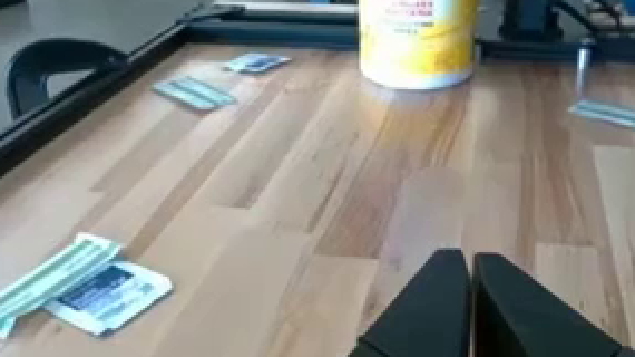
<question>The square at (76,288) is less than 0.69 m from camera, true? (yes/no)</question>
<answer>yes</answer>
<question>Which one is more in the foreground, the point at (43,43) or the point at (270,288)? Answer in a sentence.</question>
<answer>I'd say the point at (270,288).</answer>
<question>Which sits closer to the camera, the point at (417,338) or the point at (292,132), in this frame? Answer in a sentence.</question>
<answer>The point at (417,338) sits closer.</answer>
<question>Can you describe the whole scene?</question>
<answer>A wooden tabletop with a dark frame around its edges holds several small flat packets, most of them green and white or blue and white. A yellow and white container stands near the back, and dark gripper fingers reach in from the bottom right.</answer>
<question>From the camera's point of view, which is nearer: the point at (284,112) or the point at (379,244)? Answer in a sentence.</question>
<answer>I'd say the point at (379,244).</answer>
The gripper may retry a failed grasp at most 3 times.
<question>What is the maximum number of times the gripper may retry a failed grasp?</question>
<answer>It may retry at most 3 times.</answer>
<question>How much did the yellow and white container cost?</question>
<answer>The photo can't show what the container cost.</answer>
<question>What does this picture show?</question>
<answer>It shows a robot gripper over a wooden table with small flat packets scattered on it and a yellow and white container at the back.</answer>
